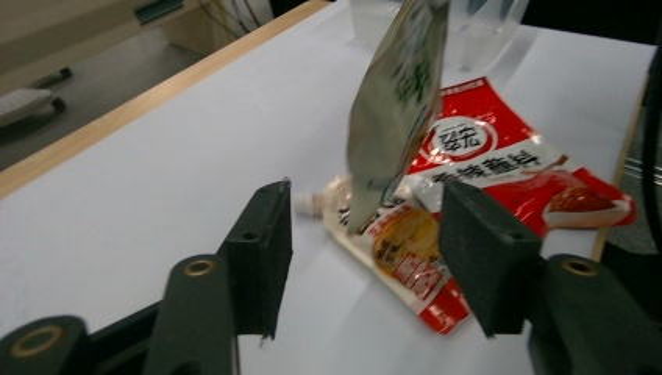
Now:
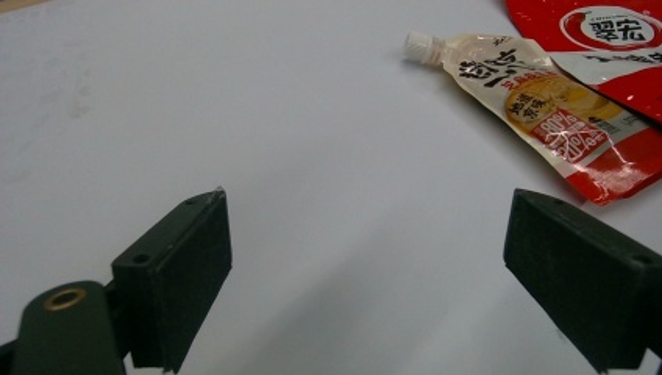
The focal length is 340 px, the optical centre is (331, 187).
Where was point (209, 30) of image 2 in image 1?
[132, 214]
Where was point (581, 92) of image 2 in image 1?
[426, 228]
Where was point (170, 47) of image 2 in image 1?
[100, 243]
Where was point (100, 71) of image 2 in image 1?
[39, 286]
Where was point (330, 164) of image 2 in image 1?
[245, 341]
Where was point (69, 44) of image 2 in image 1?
[6, 261]
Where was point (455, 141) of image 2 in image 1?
[341, 290]
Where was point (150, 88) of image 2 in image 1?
[87, 294]
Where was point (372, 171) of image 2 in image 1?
[278, 339]
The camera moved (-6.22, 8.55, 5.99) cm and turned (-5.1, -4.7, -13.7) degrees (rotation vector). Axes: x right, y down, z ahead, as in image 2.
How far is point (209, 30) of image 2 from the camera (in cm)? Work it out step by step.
Same point in image 1: (132, 214)
Lens distortion: small
Without the rotation = (132, 214) rotated by (5.1, 4.7, 13.7) degrees = (170, 141)
Parallax in y = 141 − 30 = 111 px
Pixels from centre = 141 − 187 = -46 px
Depth = (focal length × move down − pixels from centre × move ahead) / parallax = (340 × 8.55 − (-46) × 5.99) / 111 = (2907 − (-275.54)) / 111 = 3182.54 / 111 = 28.7 cm
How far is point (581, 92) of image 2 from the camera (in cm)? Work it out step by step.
Same point in image 1: (426, 228)
Lens distortion: small
Without the rotation = (426, 228) rotated by (5.1, 4.7, 13.7) degrees = (446, 223)
Parallax in x = 446 − 581 = -135 px
Pixels from centre = 446 − 331 = 115 px
Depth = (focal length × move right − pixels from centre × move ahead) / parallax = (340 × (-6.22) − 115 × 5.99) / (-135) = (-2114.8 − 688.85) / (-135) = -2803.65 / (-135) = 20.8 cm
